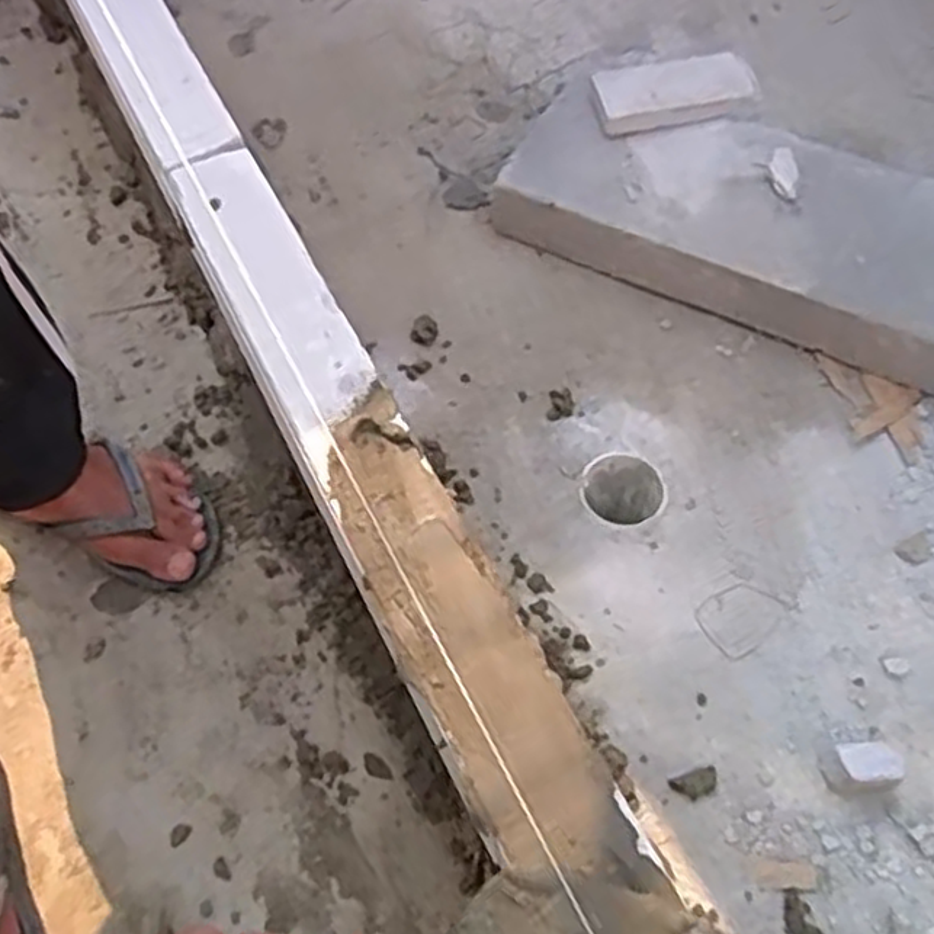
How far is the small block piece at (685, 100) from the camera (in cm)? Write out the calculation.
Opposite edges: (596, 106), (755, 76)
True size ≈ 17.2 cm
Apparent size = √((755 − 596)² + (106 − 76)²) = 162 px
Focal length ≈ 970 px
Distance from the camera = focal length × true size / apparent size = 970 × 17.2 / 162 = 103.0 cm
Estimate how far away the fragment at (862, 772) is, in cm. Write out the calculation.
Opposite edges: (821, 772), (905, 761)
True size ≈ 6.5 cm
Apparent size = √((905 − 821)² + (772 − 761)²) = 85 px
Distance from the camera = focal length × true size / apparent size = 970 × 6.5 / 85 = 74.2 cm
